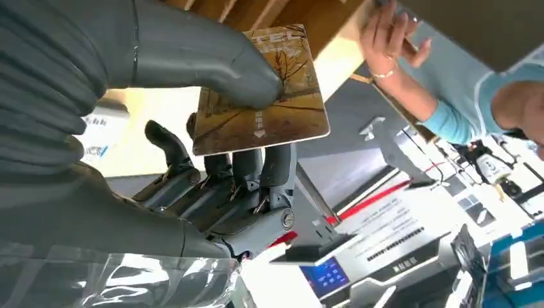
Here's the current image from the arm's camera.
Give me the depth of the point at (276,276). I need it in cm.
344.8
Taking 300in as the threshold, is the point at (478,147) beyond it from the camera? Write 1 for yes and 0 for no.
0
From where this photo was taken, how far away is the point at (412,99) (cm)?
65.3
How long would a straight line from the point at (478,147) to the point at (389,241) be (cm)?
336.6
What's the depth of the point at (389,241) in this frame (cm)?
619.0
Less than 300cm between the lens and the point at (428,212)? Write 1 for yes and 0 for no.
0
